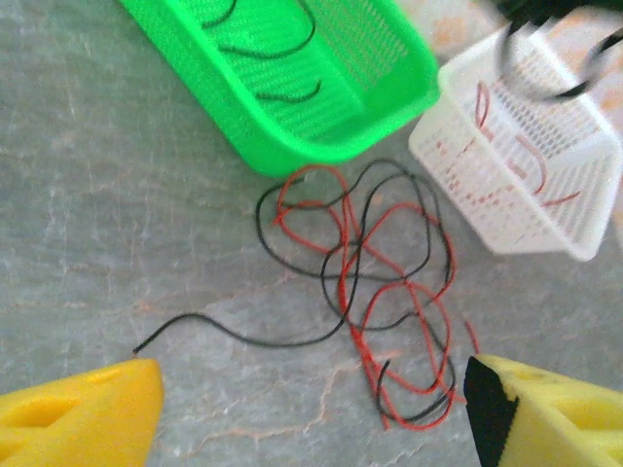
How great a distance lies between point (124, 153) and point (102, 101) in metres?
0.05

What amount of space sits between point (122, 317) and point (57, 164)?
0.416 ft

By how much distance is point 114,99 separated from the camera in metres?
0.33

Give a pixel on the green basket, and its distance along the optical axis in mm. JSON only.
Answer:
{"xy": [320, 147], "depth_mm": 288}

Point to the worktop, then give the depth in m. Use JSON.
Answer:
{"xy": [97, 195], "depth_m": 0.293}

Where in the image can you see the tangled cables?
(350,273)

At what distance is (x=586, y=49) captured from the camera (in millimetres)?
619

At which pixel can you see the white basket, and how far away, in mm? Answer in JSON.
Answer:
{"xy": [507, 195], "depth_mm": 412}

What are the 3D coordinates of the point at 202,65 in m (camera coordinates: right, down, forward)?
(-0.084, -0.136, 0.307)

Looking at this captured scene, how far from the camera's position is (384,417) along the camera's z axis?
13.19 inches

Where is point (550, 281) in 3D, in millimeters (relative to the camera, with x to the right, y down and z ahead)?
(349, 68, 543)

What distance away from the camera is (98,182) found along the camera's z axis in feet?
0.97

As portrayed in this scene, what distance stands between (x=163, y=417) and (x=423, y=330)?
26.0 centimetres

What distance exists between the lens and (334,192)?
1.346 feet

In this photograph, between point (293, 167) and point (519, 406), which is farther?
point (293, 167)

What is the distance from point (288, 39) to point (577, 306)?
0.55 m

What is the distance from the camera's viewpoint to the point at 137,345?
267 mm

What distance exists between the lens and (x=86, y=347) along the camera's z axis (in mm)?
253

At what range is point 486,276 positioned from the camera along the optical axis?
478 mm

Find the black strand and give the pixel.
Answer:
(235, 334)

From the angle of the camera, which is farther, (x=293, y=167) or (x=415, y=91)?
(x=415, y=91)

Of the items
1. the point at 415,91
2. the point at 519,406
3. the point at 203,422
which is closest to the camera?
the point at 519,406
